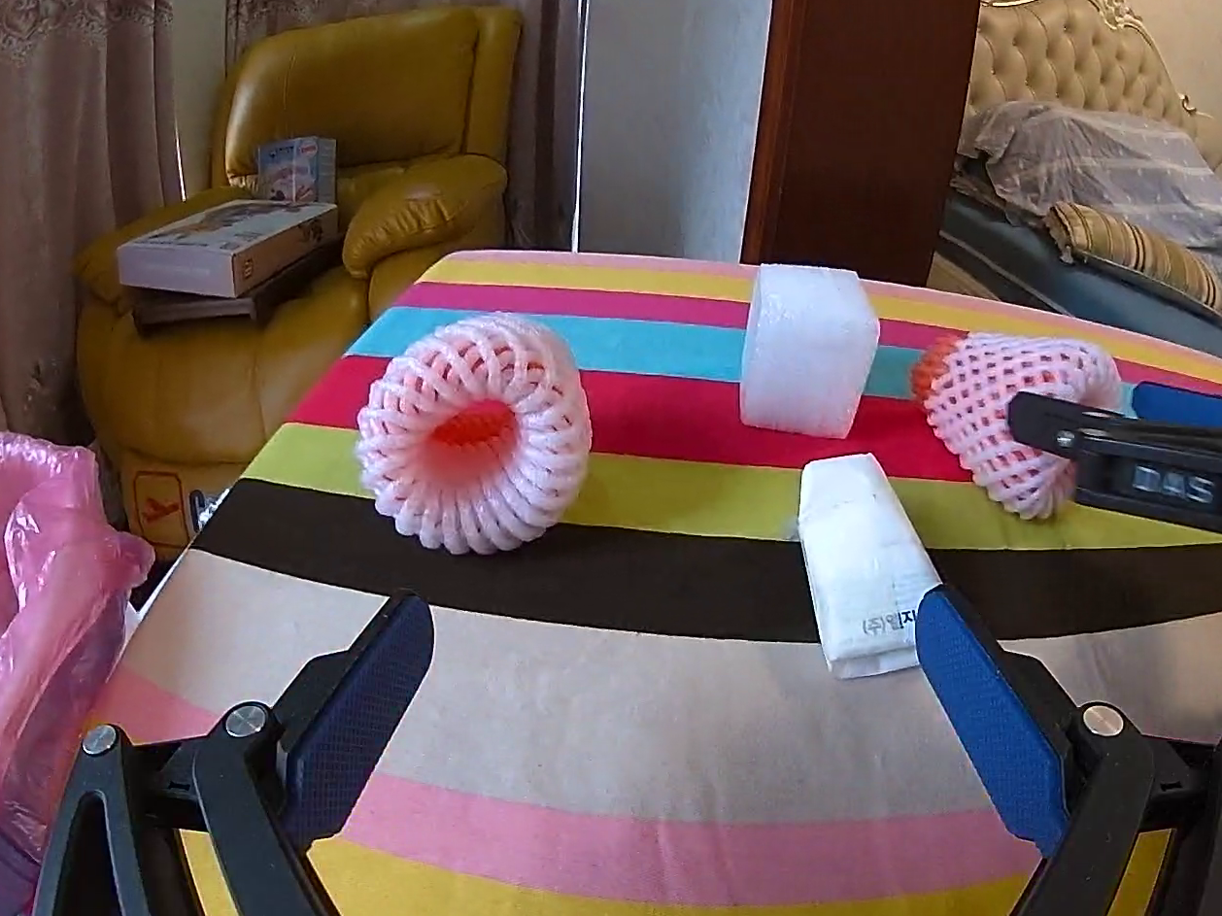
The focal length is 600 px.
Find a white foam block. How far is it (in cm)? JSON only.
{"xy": [813, 330], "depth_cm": 23.6}
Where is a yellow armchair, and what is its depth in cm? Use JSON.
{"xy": [408, 93], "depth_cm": 115.0}
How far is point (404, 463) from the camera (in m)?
0.171
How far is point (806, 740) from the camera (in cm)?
14.9
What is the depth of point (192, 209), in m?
0.914
